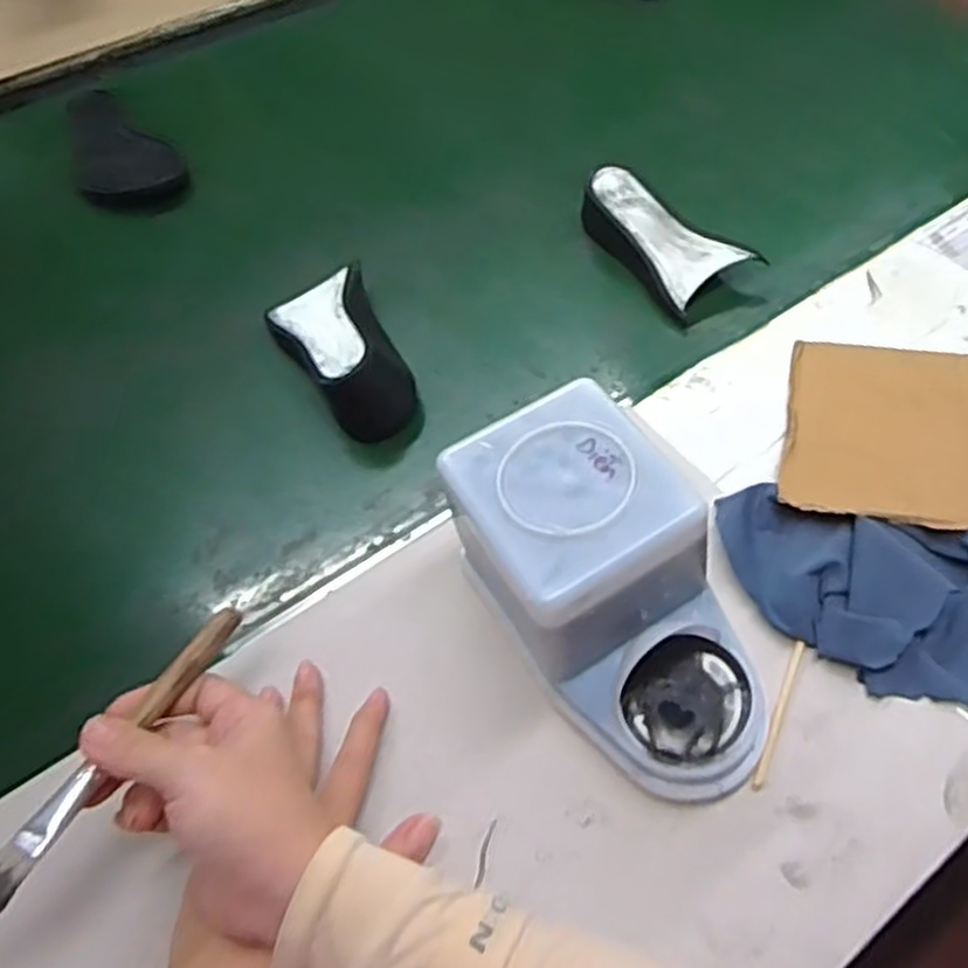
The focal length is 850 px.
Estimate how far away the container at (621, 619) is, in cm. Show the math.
Edge pixels: (511, 414), (750, 778)
True span ≈ 21.7 cm
Span in pixels = √((750 - 511)² + (778 - 414)²) = 435 px
Distance = focal length × true span / span in pixels = 850 × 21.7 / 435 = 42.4 cm
